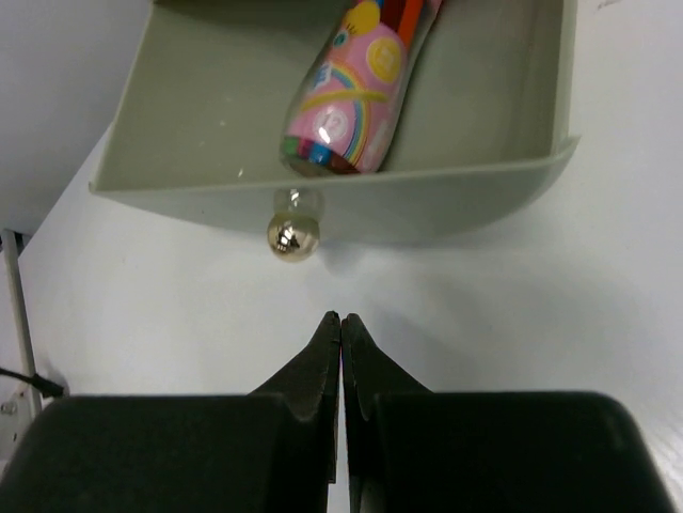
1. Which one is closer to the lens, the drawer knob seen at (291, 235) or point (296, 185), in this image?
Point (296, 185) is nearer the lens.
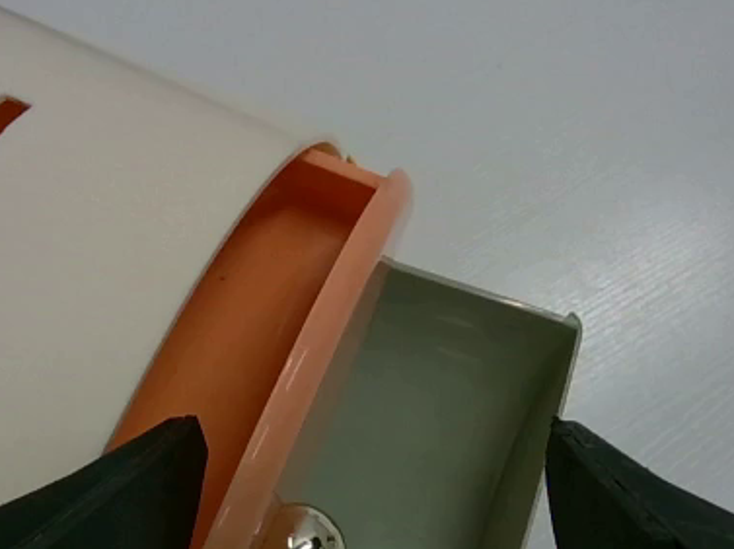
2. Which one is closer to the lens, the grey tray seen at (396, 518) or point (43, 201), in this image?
Point (43, 201) is nearer the lens.
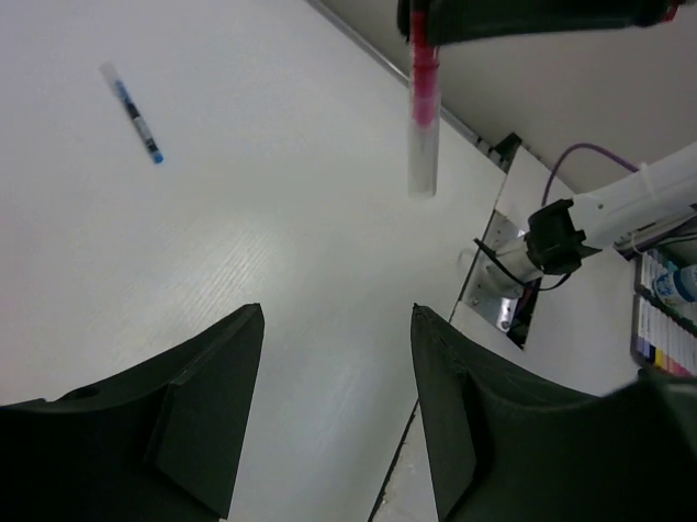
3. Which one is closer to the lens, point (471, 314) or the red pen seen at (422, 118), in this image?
The red pen seen at (422, 118) is nearer the lens.
